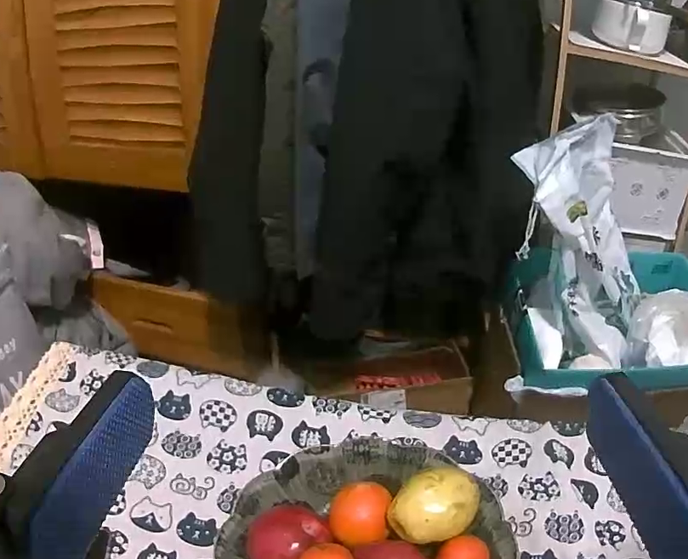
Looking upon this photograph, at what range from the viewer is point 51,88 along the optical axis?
29.38 inches

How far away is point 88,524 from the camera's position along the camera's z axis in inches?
3.32

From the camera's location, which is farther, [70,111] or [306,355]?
[306,355]

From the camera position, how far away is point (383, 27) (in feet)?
1.811

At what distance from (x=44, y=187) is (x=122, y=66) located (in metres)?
0.395

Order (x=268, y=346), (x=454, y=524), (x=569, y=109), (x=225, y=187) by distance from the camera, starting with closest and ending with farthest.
(x=454, y=524), (x=225, y=187), (x=569, y=109), (x=268, y=346)

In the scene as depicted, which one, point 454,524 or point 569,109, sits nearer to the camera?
point 454,524

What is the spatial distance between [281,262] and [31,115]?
54.3 cm

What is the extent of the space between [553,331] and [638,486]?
2.250 ft

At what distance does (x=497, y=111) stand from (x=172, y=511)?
23.84 inches

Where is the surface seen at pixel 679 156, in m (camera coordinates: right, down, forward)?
(0.571, -0.196, 0.741)

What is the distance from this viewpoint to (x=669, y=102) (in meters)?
0.981

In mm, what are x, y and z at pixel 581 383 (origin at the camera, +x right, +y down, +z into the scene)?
(308, 142, 627)

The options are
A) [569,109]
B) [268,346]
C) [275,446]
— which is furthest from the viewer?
[268,346]

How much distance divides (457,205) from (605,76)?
0.531 metres

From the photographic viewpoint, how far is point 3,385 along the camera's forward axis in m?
0.544

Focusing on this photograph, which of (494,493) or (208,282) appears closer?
(494,493)

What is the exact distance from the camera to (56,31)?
0.687 meters

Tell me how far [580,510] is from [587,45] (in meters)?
0.703

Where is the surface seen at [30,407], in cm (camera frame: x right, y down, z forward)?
(-35.6, 15.3, 50.6)

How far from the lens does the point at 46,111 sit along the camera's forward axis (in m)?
0.774

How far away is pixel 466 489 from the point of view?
0.395 metres

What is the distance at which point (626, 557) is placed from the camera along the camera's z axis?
15.35 inches
